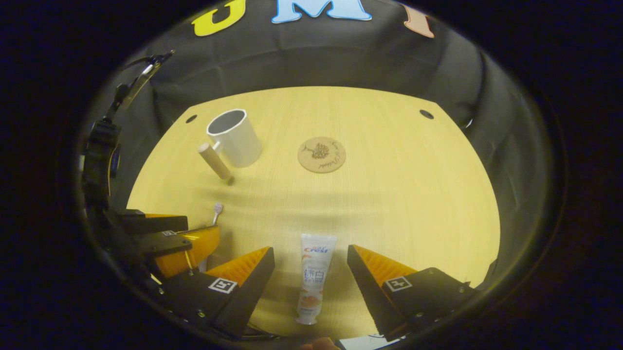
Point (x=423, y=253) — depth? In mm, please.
It's roughly 180 millimeters from the lens.
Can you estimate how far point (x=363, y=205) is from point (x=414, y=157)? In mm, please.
My estimate is 181 millimeters.
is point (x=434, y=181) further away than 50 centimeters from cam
No.
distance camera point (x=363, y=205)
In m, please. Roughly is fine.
About 0.23 meters from the camera.
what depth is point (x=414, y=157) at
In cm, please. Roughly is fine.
I'd estimate 28 centimeters.
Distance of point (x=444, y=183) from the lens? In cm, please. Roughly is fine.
Somewhere near 24 centimeters.
